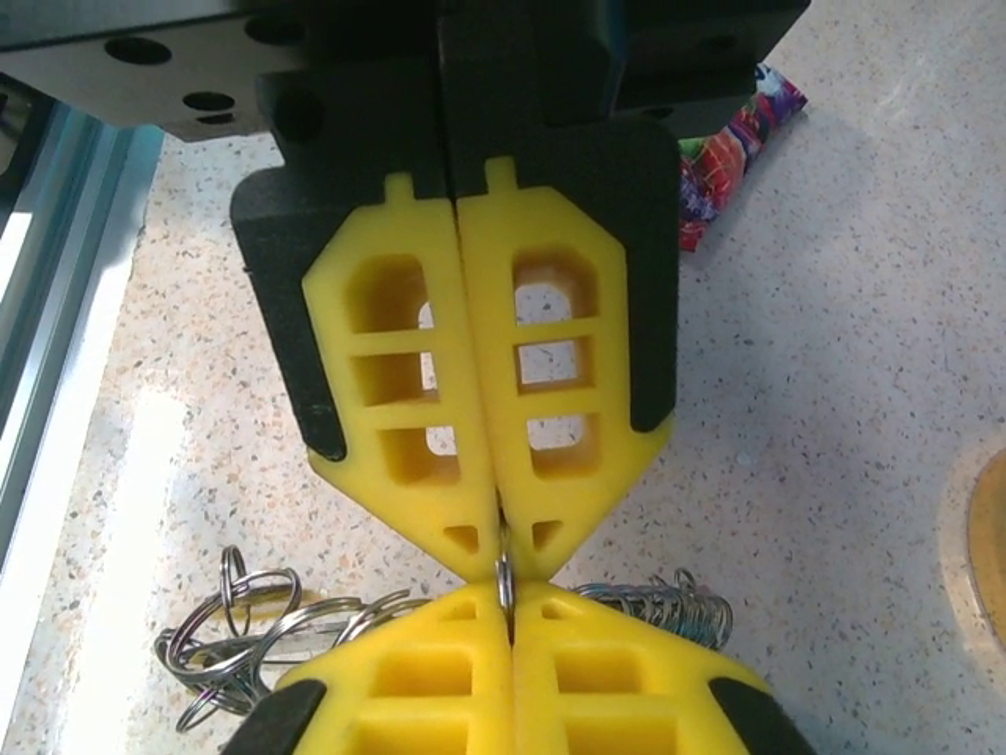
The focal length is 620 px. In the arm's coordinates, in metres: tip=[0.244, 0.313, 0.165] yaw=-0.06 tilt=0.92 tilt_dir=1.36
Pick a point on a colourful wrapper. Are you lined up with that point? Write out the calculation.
Colourful wrapper: pixel (717, 161)
Going straight down, the gripper lands at: (434, 651)
Error right in the picture ≈ 0.136 m
Error up in the picture ≈ 0.238 m
Picture right, in the arm's axes = (cos(yaw), sin(yaw)) = (cos(-0.06), sin(-0.06)) = (0.998, -0.060)
Picture up, in the arm's axes = (-sin(yaw), cos(yaw)) = (0.060, 0.998)
Move = error right × picture right + error up × picture up = 0.136 × (0.998, -0.060) + 0.238 × (0.060, 0.998) = (0.150, 0.229) m
Target = tip + move = (0.244, 0.313) + (0.150, 0.229) = (0.394, 0.542) m
Length of the move = √(0.150² + 0.229²) = 0.274 m
Lined up (within 0.02 m)? 0.274 ≥ 0.02, so no
